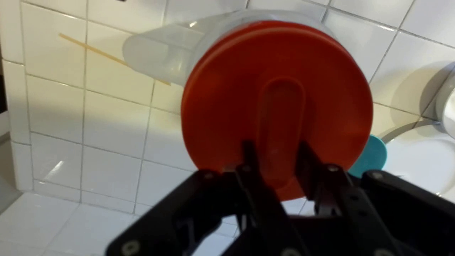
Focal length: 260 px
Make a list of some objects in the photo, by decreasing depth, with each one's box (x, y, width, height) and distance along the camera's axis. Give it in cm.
- white plate: [384, 125, 71, 78], 46.4 cm
- teal bowl: [348, 134, 39, 44], 40.3 cm
- clear plastic pitcher: [123, 10, 211, 76], 40.1 cm

